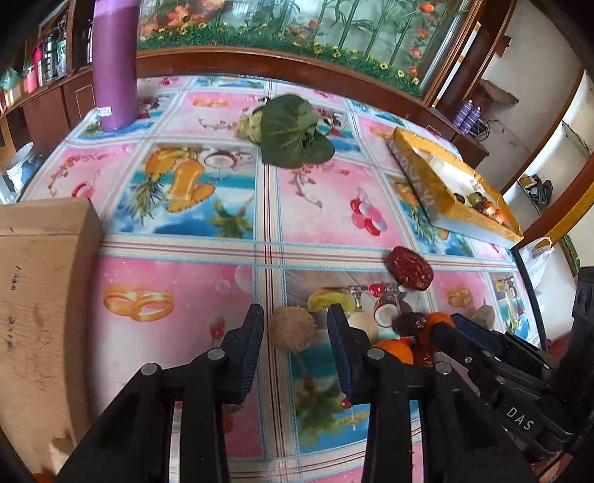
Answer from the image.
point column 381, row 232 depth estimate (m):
0.209
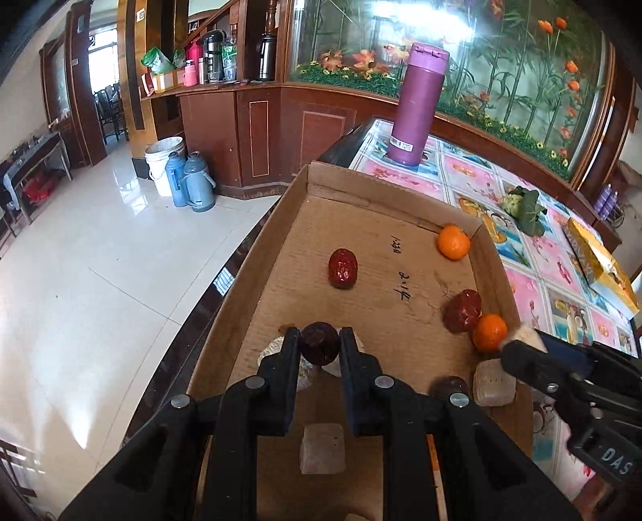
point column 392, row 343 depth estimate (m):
0.159
